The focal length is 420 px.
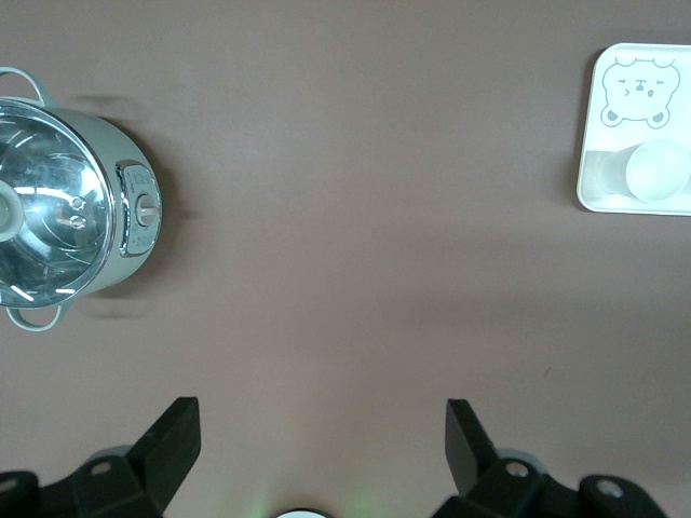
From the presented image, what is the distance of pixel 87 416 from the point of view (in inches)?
26.65

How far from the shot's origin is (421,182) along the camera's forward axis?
1.957 ft

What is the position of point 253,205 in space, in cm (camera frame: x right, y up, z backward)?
(-13.9, 8.4, -60.8)

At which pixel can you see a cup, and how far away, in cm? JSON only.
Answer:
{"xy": [658, 172], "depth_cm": 51.6}

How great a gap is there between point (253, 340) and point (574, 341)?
1.616 ft

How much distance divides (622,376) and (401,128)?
0.508 metres

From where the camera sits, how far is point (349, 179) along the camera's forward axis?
1.962 feet

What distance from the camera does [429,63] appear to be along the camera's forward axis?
0.567 meters

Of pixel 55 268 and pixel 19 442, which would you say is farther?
pixel 19 442

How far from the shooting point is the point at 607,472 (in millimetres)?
672

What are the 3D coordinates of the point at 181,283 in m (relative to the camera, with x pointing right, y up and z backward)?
(-0.253, -0.030, -0.632)

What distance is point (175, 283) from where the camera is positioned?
2.075ft

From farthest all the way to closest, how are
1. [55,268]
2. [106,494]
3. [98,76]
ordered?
[98,76] > [55,268] > [106,494]

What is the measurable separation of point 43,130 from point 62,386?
41.0cm

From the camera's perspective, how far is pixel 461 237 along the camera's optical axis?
61.0 centimetres

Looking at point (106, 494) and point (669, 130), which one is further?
point (669, 130)

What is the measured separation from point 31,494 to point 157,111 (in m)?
0.592

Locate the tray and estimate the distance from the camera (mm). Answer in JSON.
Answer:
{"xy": [593, 141], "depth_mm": 577}

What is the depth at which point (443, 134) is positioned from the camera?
1.914 ft
